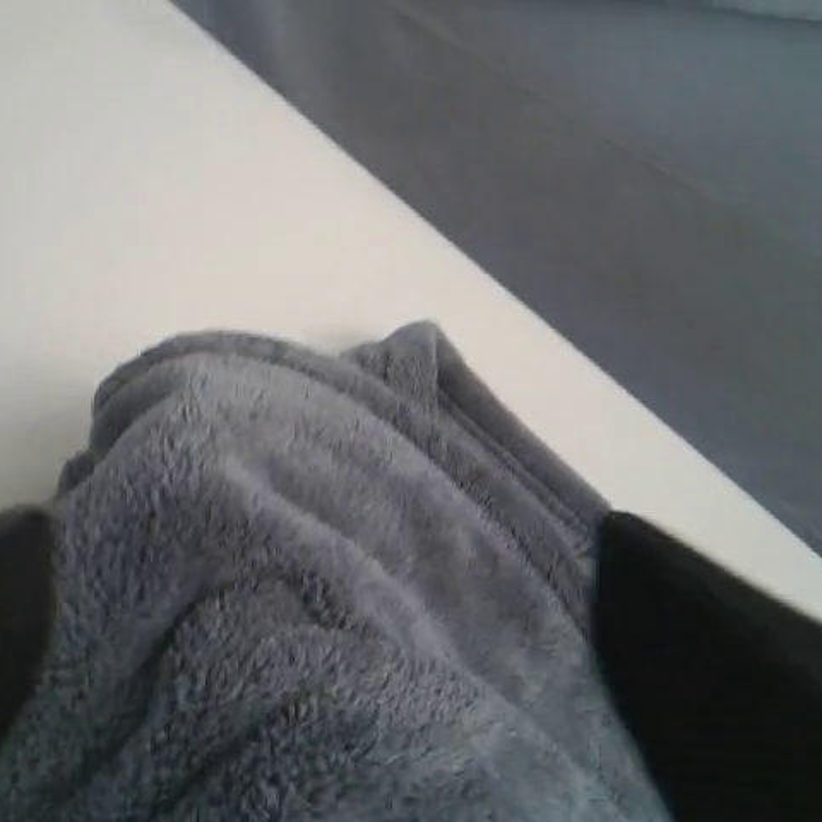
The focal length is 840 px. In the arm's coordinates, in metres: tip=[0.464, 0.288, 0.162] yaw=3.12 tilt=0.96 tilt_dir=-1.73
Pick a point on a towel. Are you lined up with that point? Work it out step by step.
Towel: pixel (326, 560)
Spot straight below the gripper: (254, 709)
Gap right in the image ≈ 0.016 m
Gap up in the image ≈ 0.035 m
Image right, in the arm's axes = (cos(yaw), sin(yaw)) = (cos(3.12), sin(3.12)) = (-1.000, 0.022)
Image up, in the arm's axes = (-sin(yaw), cos(yaw)) = (-0.022, -1.000)
Move = gap right × image right + gap up × image up = 0.016 × (-1.000, 0.022) + 0.035 × (-0.022, -1.000) = (-0.017, -0.035) m
Goal = tip + move = (0.464, 0.288) + (-0.017, -0.035) = (0.447, 0.253) m
Distance to move = √((-0.017)² + (-0.035)²) = 0.039 m
Lined up (within 0.02 m)? 0.039 ≥ 0.02, so no
